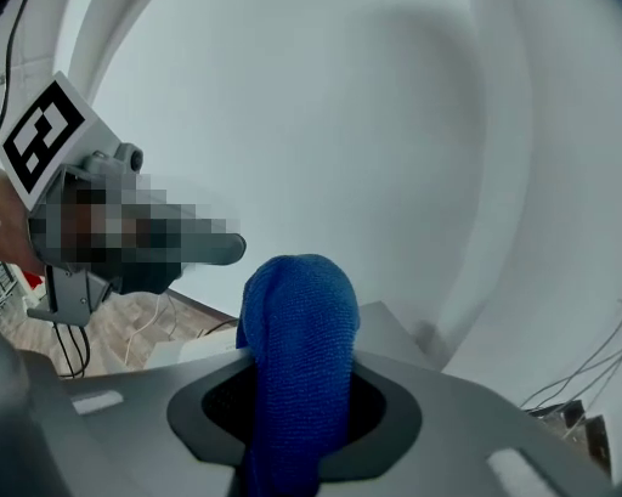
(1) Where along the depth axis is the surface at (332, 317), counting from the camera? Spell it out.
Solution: eight centimetres
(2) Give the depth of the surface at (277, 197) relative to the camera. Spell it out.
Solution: thirty-seven centimetres
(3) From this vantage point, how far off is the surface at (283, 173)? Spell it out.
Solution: thirty-four centimetres
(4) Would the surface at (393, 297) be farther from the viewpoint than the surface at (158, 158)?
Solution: no
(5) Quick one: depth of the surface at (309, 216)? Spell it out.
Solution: thirty-seven centimetres
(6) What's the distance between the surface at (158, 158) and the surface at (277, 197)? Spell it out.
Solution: forty-eight centimetres
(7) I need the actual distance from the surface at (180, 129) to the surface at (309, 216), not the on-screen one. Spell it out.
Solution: forty-three centimetres
